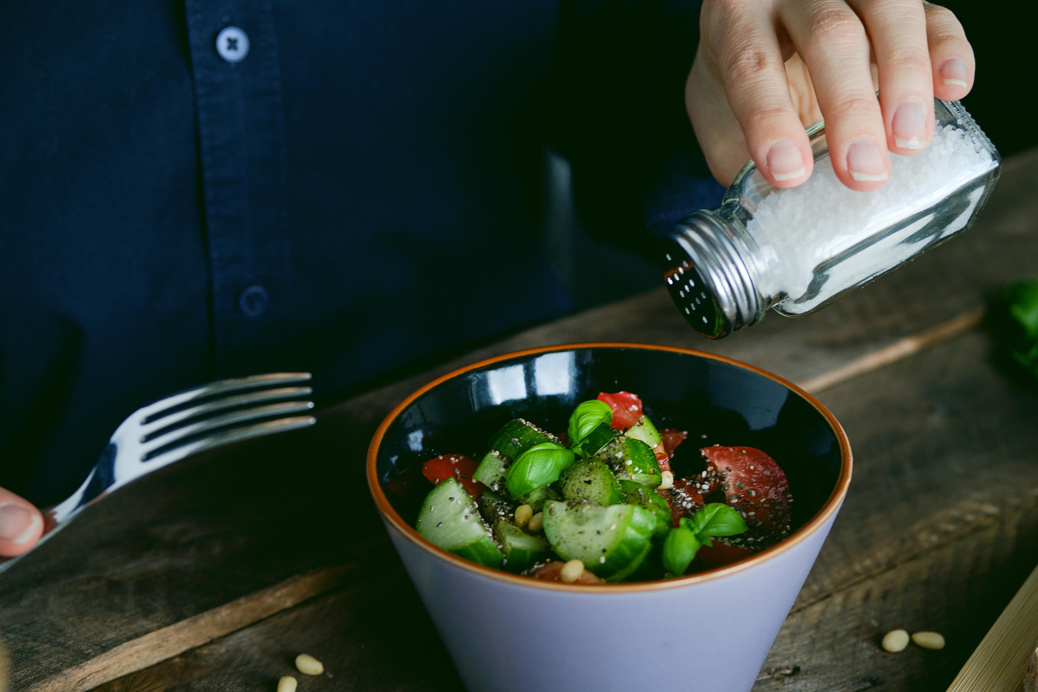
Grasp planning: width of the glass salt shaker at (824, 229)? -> 0.050m.
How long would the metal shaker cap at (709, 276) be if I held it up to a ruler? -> 0.036m.
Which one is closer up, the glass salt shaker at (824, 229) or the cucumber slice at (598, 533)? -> The cucumber slice.
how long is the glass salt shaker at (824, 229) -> 0.107m.
